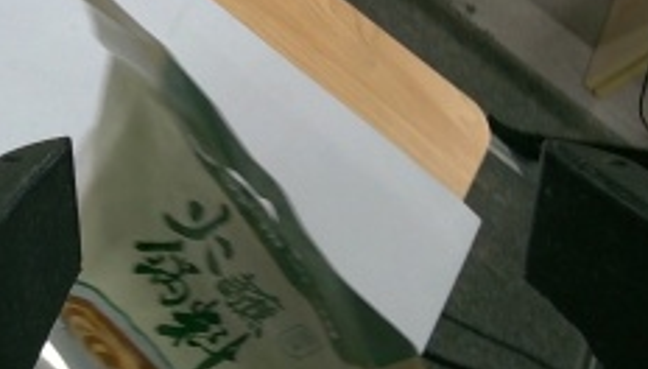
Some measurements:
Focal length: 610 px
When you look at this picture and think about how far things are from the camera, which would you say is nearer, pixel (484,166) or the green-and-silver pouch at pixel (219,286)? green-and-silver pouch at pixel (219,286)
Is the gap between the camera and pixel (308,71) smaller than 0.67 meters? yes
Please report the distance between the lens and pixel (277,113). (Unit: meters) 0.325
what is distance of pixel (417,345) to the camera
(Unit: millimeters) 309
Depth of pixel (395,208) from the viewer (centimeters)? 33.5
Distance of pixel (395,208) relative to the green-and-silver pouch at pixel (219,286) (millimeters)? 173
